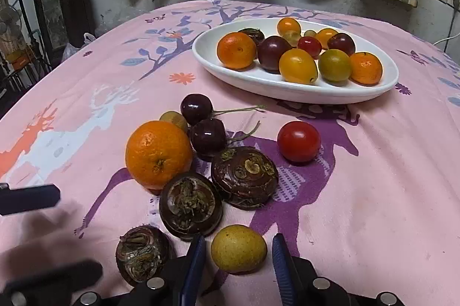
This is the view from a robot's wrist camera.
(1) If a robot asked for the item further right, in the camera's view, chose wrongly, which did it take, the small yellow fruit located at (239, 248) or the worktop located at (405, 189)?
Solution: The small yellow fruit.
(2) If I tell you to grab whichever is farther right in the image, which do you take, the small yellow fruit located at (239, 248) or the orange located at (158, 154)?
Solution: The small yellow fruit.
(3) If the picture were mirrored horizontally, on which side of the red tomato located at (298, 141) would the worktop located at (405, 189) show up, right or left?
Solution: Left.
(4) After swapping the red tomato located at (298, 141) with the orange located at (158, 154), is the orange located at (158, 154) on the right or left side of the red tomato located at (298, 141), as seen by the camera?
Solution: Right.
